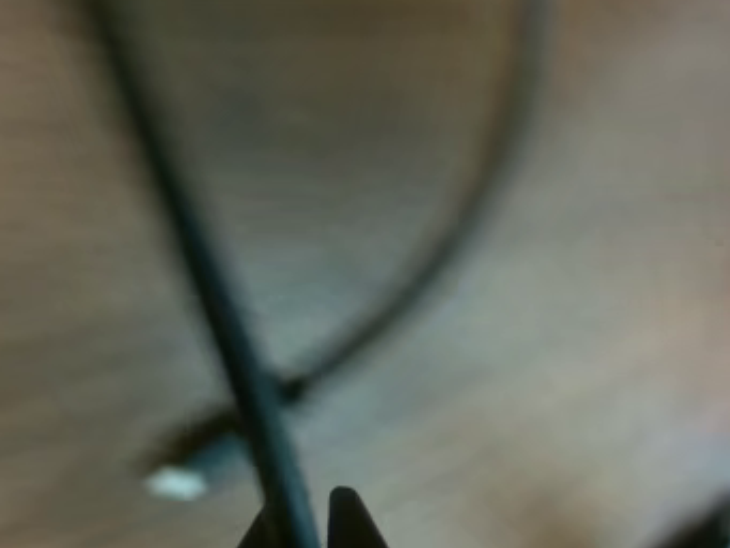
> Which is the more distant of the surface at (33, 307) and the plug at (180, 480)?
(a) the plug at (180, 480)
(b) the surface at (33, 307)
a
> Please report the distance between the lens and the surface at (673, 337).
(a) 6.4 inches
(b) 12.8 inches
b
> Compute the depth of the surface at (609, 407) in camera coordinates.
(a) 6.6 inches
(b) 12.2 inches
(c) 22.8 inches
b
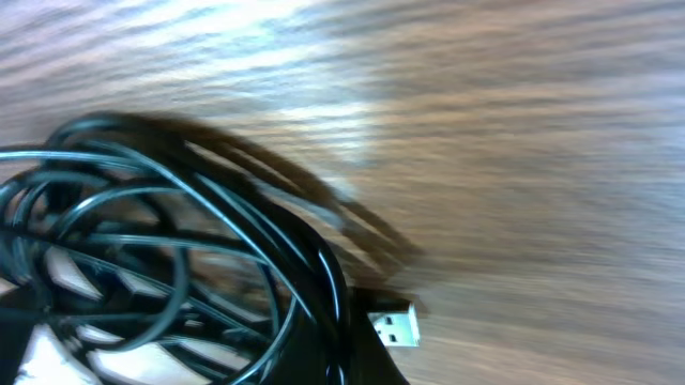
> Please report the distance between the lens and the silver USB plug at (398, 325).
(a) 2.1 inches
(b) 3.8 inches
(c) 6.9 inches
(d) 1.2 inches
b
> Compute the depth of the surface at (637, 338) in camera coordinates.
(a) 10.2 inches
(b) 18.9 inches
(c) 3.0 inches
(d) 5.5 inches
c
